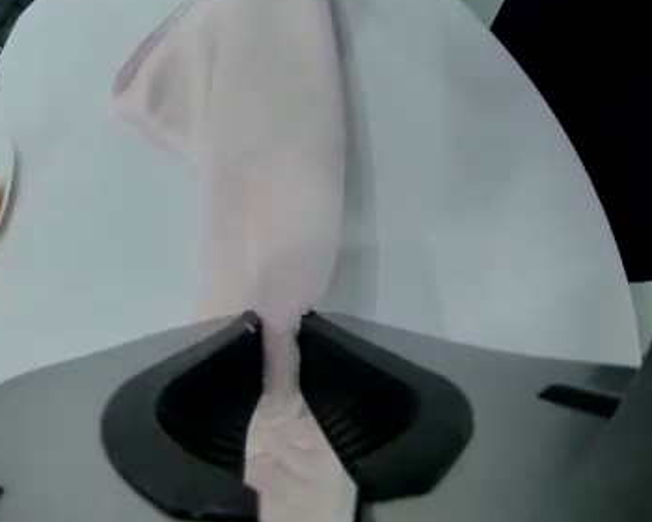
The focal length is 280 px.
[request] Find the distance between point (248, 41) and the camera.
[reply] 15.0 centimetres.
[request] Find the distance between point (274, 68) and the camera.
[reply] 14.2 centimetres.
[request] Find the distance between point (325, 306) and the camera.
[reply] 16.2 centimetres.
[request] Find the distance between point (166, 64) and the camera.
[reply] 17.8 centimetres.
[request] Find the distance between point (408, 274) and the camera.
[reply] 16.0 centimetres.
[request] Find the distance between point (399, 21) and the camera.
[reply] 16.5 centimetres.
